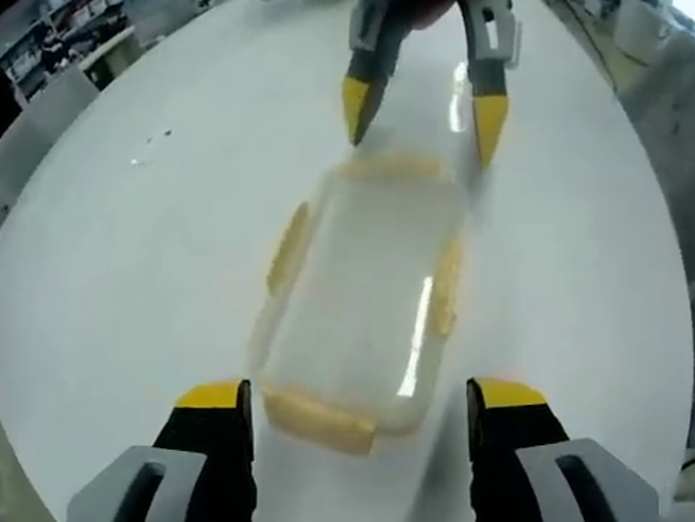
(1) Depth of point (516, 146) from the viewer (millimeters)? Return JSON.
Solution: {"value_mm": 227}
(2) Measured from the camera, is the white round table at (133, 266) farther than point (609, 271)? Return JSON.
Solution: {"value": true}
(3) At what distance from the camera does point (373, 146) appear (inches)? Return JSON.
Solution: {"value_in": 9.7}
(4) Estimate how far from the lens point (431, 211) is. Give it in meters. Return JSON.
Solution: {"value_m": 0.207}
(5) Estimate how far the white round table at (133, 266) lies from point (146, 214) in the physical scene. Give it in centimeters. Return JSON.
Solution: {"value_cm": 5.9}
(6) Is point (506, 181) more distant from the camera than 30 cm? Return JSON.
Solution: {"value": false}
